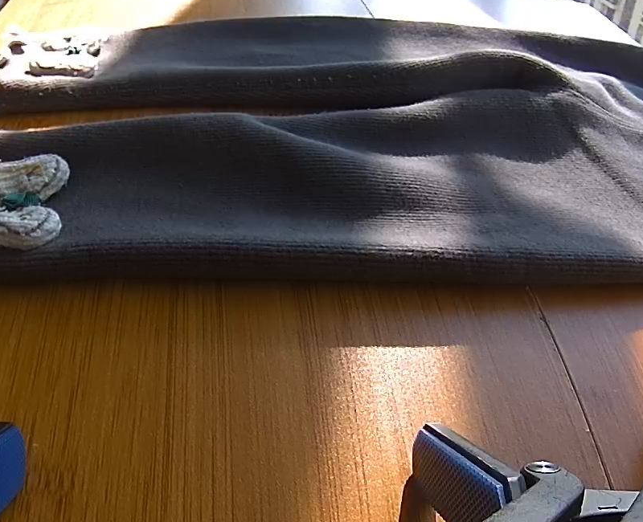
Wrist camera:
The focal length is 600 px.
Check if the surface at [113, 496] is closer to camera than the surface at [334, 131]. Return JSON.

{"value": true}

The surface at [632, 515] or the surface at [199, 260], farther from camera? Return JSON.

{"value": "surface at [199, 260]"}

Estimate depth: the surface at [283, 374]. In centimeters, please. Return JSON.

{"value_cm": 16.9}

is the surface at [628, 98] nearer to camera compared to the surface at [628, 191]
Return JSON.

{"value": false}

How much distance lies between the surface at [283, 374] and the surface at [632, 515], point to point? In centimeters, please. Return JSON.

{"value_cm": 11.0}

